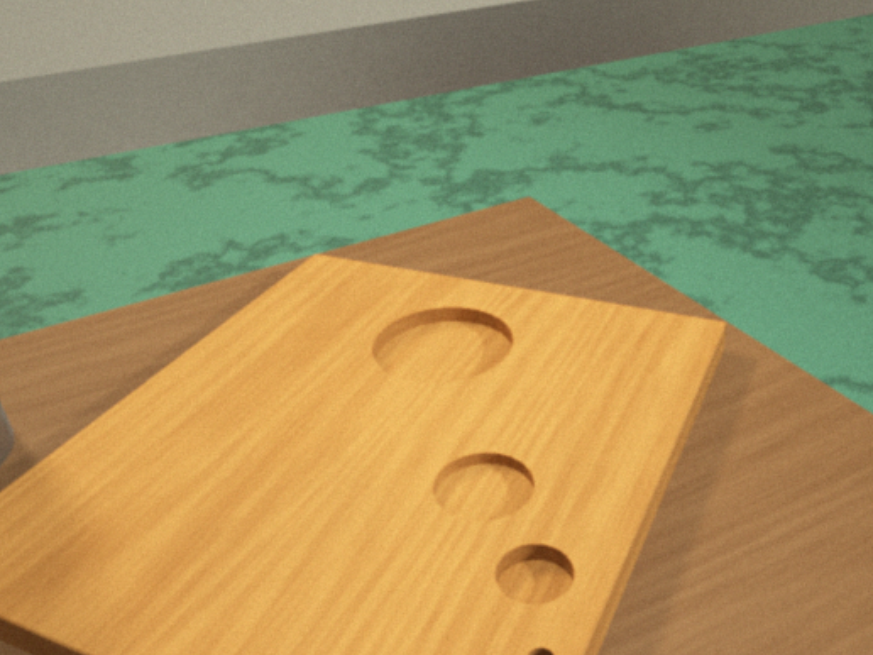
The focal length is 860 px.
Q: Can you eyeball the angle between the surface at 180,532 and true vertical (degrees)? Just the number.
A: 90
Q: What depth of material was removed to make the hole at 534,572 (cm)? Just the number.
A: 0.6
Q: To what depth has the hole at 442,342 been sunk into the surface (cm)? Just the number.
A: 0.6
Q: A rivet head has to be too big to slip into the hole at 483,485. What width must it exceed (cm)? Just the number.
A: 2.9
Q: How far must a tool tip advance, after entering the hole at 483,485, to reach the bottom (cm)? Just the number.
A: 0.4
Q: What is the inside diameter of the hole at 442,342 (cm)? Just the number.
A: 5.0
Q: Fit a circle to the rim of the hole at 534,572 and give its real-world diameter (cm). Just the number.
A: 2.0
